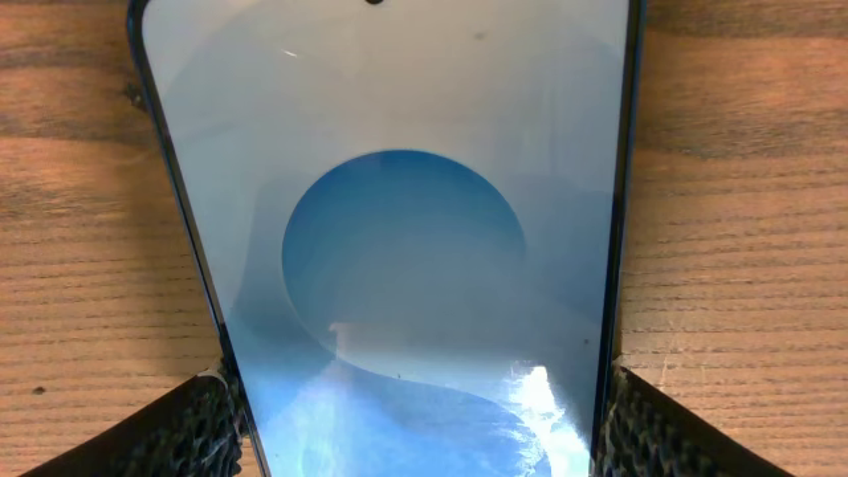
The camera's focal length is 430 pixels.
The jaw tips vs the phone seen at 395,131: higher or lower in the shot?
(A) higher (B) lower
B

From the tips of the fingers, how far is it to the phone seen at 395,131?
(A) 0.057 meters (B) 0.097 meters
A

